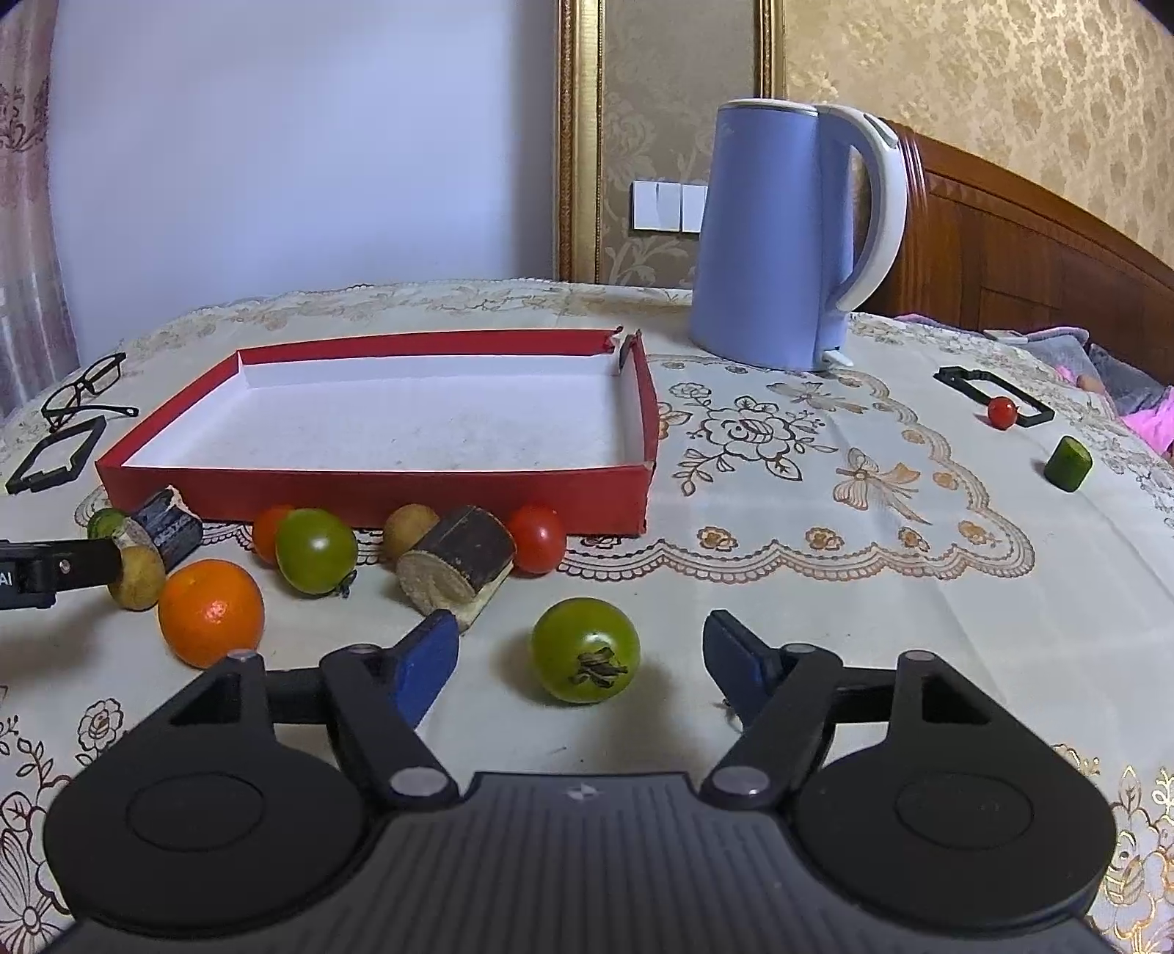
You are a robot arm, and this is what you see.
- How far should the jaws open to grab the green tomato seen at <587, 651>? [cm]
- 3.3 cm wide.
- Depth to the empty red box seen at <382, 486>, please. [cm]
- Estimated at 21.7 cm.
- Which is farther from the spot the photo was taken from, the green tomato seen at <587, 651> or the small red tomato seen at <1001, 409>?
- The small red tomato is the more distant one.
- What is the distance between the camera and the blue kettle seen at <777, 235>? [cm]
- I'd estimate 37.3 cm.
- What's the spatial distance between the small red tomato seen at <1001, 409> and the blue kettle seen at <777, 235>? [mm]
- Best guess: 230 mm.
